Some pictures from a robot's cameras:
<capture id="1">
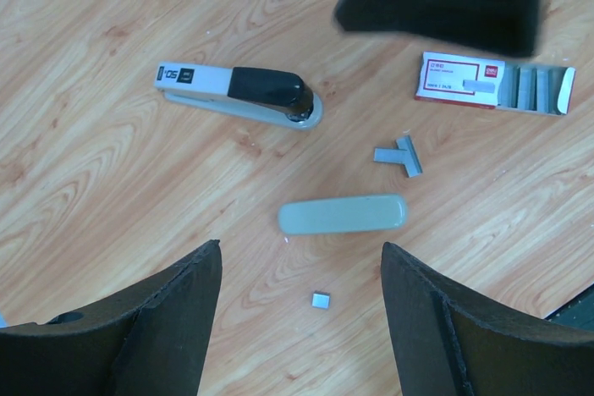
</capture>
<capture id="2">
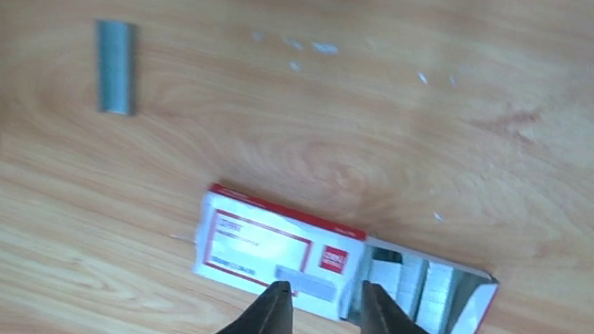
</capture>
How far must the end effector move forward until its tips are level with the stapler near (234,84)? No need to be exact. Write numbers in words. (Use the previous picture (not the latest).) eighteen centimetres
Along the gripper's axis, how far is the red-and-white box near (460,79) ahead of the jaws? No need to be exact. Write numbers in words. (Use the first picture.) twenty centimetres
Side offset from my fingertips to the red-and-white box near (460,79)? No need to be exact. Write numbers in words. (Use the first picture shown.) thirteen centimetres right
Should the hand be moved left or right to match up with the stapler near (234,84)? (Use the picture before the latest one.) left
